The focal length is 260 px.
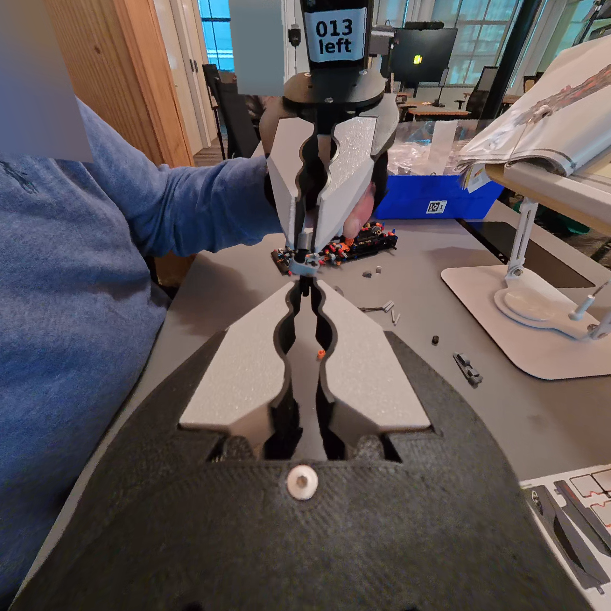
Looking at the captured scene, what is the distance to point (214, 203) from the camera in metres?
0.327

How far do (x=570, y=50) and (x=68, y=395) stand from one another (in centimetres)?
75.7

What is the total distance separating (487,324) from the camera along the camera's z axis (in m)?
0.358

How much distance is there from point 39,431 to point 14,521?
2.31 inches

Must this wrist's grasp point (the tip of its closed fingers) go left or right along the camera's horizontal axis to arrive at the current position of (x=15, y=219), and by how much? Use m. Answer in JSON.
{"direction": "left", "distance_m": 0.220}

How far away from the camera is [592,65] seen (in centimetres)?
32.0

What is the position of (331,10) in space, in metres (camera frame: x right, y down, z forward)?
(0.016, -0.185, 0.160)

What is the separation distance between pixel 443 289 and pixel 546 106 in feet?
0.860

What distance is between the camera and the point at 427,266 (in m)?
0.474

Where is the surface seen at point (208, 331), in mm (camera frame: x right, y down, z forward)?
(-133, 35, 352)

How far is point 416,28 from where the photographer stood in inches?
176.67

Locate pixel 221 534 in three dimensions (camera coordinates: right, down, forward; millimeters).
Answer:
(-14, 38, 43)

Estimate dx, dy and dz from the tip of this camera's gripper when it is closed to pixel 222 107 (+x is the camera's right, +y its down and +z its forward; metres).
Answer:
(-0.312, -0.727, 0.810)

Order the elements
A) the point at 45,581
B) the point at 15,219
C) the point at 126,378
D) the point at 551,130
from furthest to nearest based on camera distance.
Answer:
1. the point at 551,130
2. the point at 126,378
3. the point at 15,219
4. the point at 45,581

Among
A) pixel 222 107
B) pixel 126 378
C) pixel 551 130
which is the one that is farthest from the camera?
pixel 222 107

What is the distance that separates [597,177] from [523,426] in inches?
10.30

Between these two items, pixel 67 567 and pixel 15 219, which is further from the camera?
pixel 15 219

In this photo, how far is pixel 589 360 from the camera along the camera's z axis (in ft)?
1.027

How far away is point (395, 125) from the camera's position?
0.517ft

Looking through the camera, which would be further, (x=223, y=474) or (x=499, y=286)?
(x=499, y=286)

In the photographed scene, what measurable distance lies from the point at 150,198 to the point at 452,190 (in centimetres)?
59.1

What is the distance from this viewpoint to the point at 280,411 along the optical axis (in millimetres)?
71

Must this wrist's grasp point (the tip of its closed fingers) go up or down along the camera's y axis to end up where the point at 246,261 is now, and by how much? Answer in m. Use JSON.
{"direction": "up", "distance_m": 0.069}

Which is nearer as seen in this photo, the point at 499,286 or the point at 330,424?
the point at 330,424

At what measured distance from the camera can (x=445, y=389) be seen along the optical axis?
73 mm

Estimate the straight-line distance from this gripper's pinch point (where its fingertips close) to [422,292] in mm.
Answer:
324

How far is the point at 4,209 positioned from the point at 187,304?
0.217 metres
